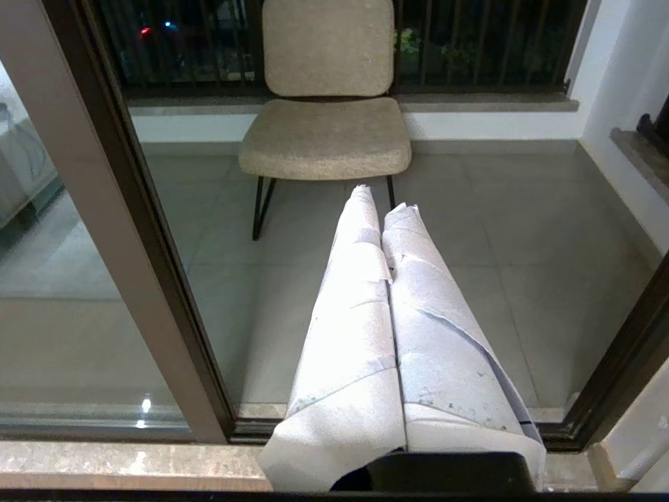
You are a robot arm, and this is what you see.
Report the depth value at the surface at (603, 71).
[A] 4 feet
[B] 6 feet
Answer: B
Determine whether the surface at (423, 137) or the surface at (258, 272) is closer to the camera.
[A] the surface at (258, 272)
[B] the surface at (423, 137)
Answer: A
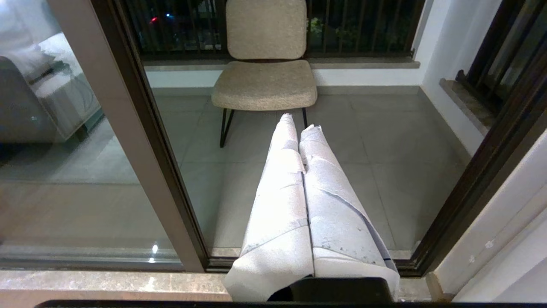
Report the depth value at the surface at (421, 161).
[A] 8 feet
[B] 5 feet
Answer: B
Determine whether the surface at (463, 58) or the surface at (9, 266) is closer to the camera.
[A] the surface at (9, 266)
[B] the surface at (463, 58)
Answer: A
